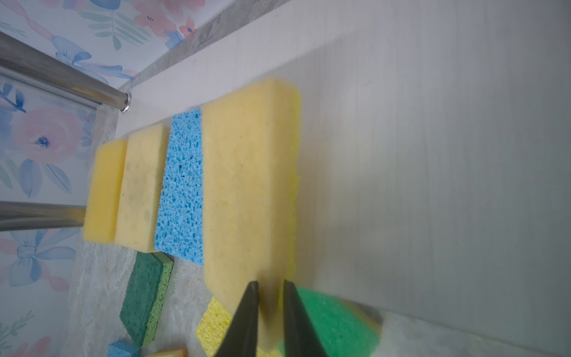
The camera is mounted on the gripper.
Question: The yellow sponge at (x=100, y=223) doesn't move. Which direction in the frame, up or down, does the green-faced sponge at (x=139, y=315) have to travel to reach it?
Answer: up

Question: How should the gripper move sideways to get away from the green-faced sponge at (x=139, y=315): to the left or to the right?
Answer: right

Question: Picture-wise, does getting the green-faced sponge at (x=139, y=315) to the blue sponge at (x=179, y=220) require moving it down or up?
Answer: up

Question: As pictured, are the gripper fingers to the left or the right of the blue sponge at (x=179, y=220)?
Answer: right

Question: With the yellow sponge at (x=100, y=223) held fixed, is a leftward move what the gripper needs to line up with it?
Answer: yes

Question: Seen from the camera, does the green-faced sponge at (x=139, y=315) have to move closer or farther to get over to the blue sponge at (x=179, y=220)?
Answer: closer

